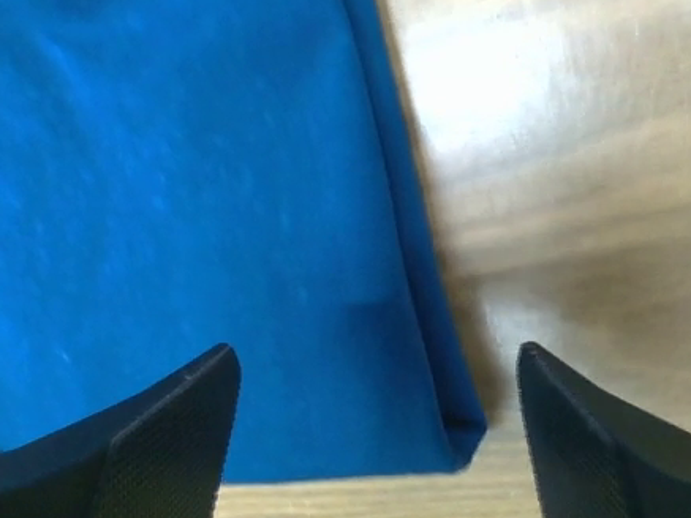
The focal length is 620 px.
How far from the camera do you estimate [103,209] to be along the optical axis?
0.210 m

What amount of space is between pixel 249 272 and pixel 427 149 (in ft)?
0.210

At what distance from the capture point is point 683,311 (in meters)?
0.142

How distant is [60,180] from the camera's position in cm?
21.6

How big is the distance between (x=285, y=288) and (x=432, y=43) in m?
0.078

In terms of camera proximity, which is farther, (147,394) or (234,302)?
(234,302)

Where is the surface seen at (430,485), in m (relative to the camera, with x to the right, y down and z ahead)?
(0.027, 0.072, 0.194)

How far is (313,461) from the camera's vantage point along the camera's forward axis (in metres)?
0.186

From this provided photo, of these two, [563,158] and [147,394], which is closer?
[147,394]

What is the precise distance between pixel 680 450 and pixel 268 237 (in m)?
0.126

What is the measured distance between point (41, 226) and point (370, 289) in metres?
0.126

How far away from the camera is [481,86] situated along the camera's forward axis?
0.154 meters

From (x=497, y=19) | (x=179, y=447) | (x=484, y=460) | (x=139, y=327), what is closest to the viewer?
(x=179, y=447)

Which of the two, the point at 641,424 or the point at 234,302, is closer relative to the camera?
the point at 641,424

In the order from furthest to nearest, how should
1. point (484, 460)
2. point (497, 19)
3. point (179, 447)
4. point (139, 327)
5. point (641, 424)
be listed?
point (139, 327) > point (484, 460) > point (497, 19) > point (179, 447) > point (641, 424)

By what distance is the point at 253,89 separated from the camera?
170 millimetres

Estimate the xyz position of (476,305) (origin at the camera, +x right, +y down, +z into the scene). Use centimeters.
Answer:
(3.7, 1.3, 17.0)

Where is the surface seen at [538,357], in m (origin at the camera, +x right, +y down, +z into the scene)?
(0.041, 0.021, 0.130)

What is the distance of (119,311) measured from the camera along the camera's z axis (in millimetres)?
216

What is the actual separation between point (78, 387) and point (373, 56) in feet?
0.535

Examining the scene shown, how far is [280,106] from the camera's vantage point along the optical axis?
167 mm

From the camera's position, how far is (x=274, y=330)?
0.185 m

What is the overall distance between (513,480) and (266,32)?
0.472 ft
